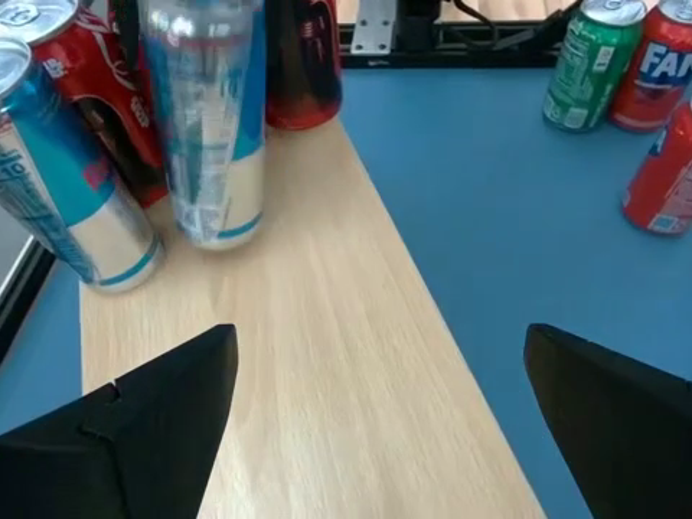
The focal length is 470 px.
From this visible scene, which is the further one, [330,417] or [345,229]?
[345,229]

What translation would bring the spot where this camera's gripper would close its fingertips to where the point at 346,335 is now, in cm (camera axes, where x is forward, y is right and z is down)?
(13.8, -0.8, 2.0)

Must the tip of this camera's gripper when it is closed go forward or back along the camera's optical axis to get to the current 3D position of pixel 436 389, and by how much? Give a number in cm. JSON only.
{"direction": "forward", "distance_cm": 11.8}

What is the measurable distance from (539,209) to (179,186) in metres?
0.367

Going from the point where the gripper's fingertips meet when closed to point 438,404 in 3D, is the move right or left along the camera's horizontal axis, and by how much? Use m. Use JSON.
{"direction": "right", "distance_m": 0.036}

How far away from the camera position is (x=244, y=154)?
0.243 m

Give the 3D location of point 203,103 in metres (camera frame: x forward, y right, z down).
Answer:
(0.210, -0.064, -0.071)

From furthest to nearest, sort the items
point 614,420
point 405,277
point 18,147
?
point 405,277
point 18,147
point 614,420

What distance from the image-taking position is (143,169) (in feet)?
0.951

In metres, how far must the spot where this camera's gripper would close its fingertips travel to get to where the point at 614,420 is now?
0.049

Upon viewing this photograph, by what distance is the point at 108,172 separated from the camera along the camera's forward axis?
0.229 metres

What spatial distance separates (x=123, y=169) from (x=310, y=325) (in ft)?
0.496

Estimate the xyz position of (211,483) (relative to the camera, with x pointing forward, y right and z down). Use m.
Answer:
(0.210, -0.062, 0.103)

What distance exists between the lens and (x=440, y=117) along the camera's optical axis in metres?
0.560

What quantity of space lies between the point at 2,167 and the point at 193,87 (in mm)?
86

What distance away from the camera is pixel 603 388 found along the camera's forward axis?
80 millimetres

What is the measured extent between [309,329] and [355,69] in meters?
0.473

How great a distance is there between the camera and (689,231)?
447 millimetres

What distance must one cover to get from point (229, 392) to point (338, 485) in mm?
129

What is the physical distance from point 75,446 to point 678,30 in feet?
1.783

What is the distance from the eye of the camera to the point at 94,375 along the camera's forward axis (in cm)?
24.6

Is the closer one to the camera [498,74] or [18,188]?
[18,188]

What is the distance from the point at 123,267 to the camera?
0.840ft

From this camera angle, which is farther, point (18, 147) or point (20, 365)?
point (20, 365)

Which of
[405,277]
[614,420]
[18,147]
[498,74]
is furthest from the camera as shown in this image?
[498,74]

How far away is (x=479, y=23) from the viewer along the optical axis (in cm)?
60.9

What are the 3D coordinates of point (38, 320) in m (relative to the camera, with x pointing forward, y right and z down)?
(0.454, -0.306, 0.061)
